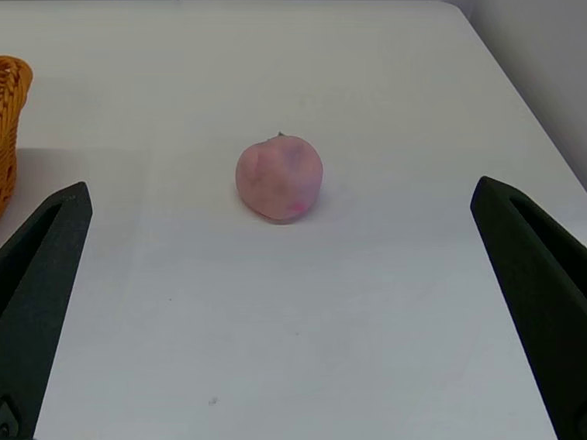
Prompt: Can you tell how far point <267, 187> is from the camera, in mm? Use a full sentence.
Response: Point <267, 187> sits 372 mm from the camera.

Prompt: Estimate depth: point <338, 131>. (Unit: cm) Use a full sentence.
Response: Point <338, 131> lies at roughly 48.3 cm from the camera.

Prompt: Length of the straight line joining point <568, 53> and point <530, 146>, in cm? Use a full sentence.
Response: The distance of point <568, 53> from point <530, 146> is about 12.1 cm.

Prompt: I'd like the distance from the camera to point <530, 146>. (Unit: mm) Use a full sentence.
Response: Seen from the camera, point <530, 146> lies at a depth of 479 mm.

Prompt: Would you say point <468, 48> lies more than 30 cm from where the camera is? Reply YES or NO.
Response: YES

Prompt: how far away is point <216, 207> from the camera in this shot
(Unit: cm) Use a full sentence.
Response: In camera coordinates, point <216, 207> has a depth of 40.2 cm.

